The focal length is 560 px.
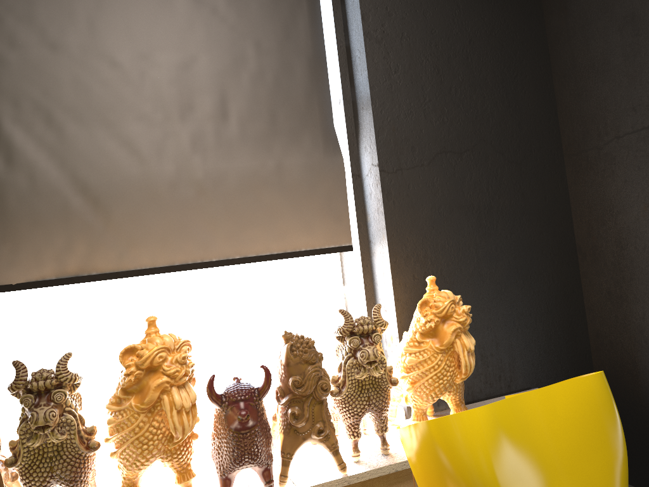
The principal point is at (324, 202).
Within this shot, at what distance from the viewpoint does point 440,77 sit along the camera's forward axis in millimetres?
2803

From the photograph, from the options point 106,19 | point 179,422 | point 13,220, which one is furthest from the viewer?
point 106,19

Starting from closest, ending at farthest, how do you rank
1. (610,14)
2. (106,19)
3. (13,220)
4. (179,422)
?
(179,422) → (13,220) → (106,19) → (610,14)

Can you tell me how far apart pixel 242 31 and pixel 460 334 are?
67.3 inches

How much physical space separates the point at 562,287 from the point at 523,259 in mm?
283

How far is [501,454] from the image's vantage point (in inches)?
56.2

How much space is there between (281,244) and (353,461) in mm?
1004

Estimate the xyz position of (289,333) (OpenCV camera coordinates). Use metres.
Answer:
(-0.13, 0.47, 2.00)

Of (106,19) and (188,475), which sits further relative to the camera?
(106,19)

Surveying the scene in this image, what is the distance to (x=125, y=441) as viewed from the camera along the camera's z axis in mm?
1749

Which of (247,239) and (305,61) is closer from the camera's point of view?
(247,239)

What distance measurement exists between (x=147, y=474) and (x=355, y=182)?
1568 millimetres

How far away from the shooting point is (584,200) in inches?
115

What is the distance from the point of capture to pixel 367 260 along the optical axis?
280 cm

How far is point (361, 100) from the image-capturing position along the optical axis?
2750 mm

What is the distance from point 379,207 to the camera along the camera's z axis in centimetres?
266

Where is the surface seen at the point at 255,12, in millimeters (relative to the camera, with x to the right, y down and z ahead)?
(-339, -926, 2736)

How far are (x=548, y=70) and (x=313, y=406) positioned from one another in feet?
7.18

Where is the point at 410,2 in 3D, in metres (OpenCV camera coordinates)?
(0.43, -1.00, 2.79)

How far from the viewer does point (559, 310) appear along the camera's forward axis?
291 cm

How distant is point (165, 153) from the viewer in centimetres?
251

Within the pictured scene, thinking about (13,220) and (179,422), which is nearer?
(179,422)

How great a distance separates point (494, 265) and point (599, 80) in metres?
1.05
